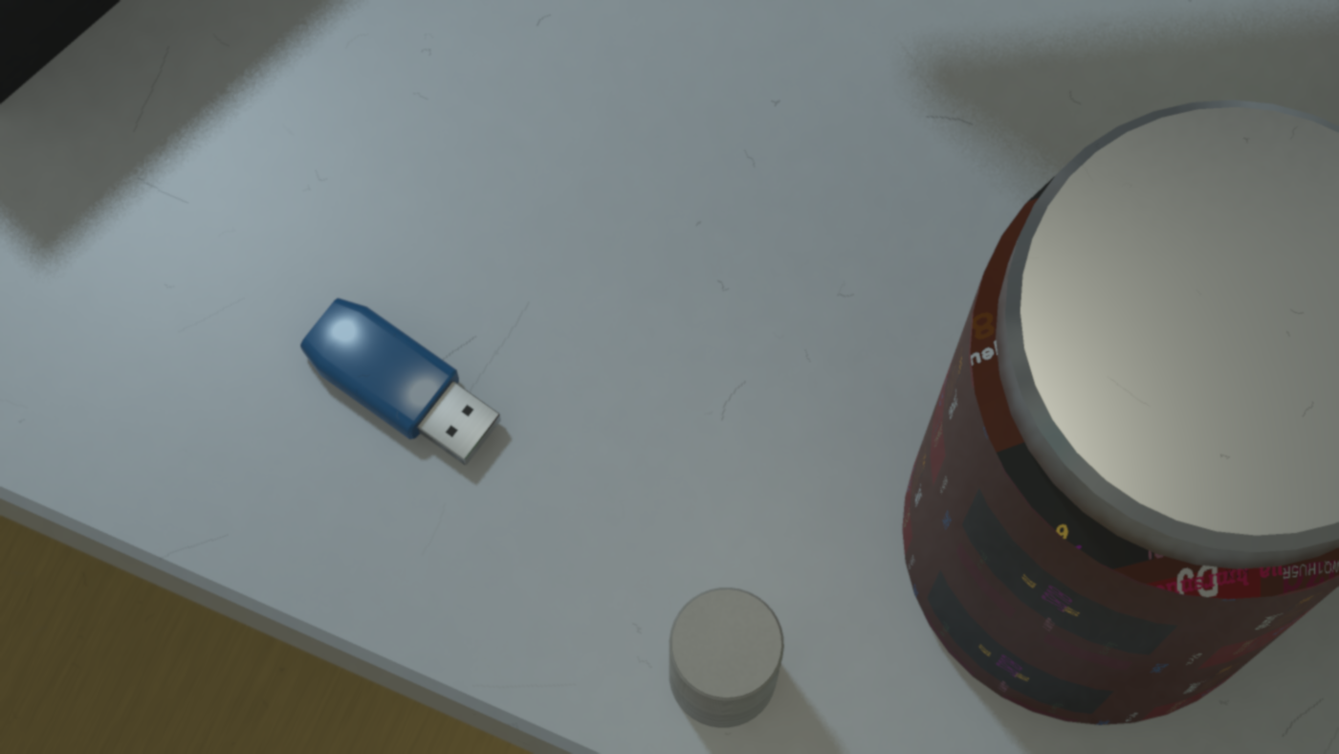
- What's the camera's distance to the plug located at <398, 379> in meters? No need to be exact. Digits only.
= 0.51
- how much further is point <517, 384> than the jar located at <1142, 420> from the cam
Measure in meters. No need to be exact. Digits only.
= 0.15
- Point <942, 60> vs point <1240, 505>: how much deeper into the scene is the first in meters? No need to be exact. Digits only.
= 0.18
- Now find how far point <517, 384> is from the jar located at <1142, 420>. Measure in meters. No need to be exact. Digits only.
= 0.18
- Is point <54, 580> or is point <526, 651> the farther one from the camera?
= point <54, 580>
